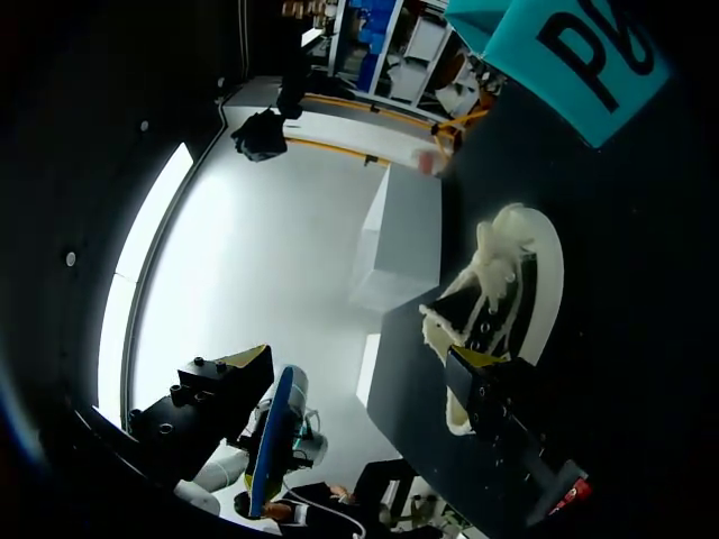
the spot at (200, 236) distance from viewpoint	162.8 cm
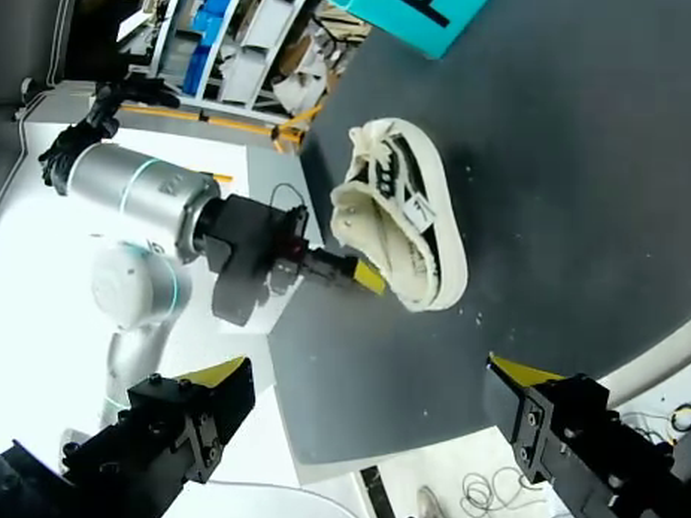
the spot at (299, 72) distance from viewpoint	218.9 cm
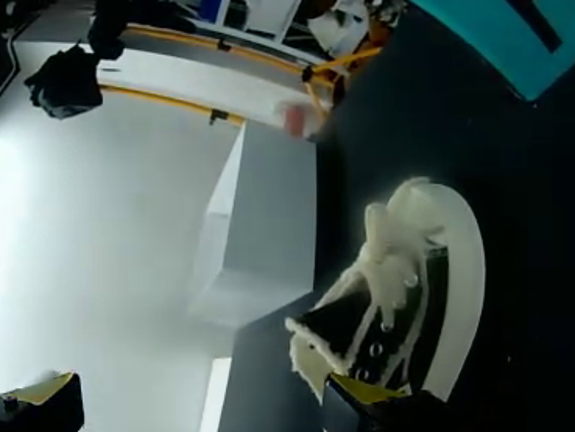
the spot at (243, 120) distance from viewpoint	153.9 cm
